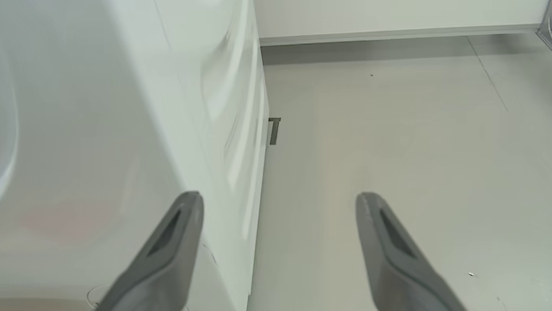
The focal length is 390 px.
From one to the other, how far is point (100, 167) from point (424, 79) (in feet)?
2.60

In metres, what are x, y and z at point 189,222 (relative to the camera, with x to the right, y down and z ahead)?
(-0.022, 0.017, 0.095)

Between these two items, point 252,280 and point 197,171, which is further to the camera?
point 252,280

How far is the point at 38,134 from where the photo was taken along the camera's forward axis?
261mm

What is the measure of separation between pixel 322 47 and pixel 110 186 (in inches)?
34.84

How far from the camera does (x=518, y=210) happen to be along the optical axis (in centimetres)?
60.5

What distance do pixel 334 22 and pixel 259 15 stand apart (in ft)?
0.56

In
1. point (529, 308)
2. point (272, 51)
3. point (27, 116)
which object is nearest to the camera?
point (27, 116)

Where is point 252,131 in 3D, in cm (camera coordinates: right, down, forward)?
(-4.3, -3.7, 61.1)

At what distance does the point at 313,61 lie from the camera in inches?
40.61

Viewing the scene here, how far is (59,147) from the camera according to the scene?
269 mm

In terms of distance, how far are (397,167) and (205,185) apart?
45.5 centimetres

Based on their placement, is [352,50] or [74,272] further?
[352,50]

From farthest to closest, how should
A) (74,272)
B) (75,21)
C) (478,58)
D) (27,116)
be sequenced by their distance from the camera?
(478,58) > (74,272) > (27,116) > (75,21)

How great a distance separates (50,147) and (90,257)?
142mm

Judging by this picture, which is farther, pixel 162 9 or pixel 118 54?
pixel 162 9

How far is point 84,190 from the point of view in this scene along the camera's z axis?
29.9 centimetres

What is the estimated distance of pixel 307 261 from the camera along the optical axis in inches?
22.29

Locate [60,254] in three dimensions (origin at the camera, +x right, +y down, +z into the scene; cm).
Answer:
(-21.3, 9.5, 36.0)

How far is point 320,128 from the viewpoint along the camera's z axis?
2.652 feet

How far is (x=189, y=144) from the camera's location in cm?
31.0

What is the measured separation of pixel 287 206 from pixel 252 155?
0.12 m

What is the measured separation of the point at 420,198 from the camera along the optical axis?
640 millimetres
